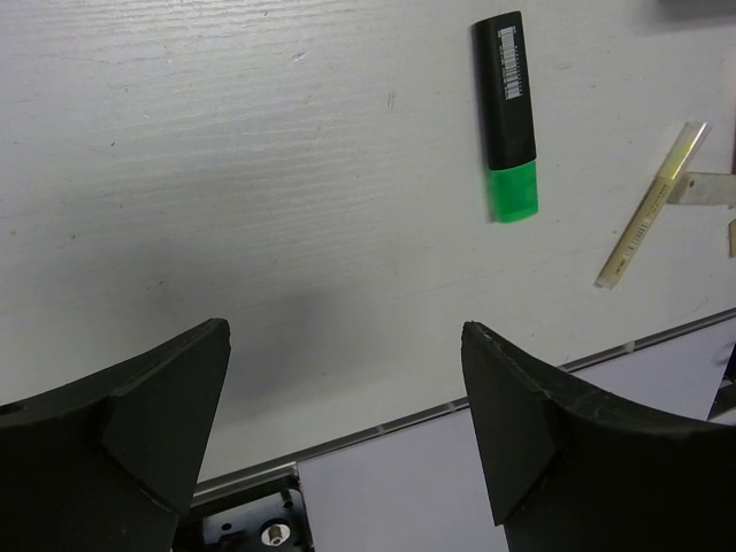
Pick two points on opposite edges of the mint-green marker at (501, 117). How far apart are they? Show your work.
Physical size: about 2.5 cm
Opposite edges: (482, 119), (531, 115)
Size in the image = sqrt((531 - 482)^2 + (119 - 115)^2) = 49 px
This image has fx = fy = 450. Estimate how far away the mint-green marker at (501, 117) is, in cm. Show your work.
Distance from the camera = focal length * physical size / size in the image = 450 * 2.5 / 49 = 23.0 cm
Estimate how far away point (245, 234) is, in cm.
22.4
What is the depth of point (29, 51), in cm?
17.0
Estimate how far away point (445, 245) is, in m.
0.266
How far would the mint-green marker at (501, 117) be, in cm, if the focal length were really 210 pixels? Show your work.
Distance from the camera = focal length * physical size / size in the image = 210 * 2.5 / 49 = 10.7 cm
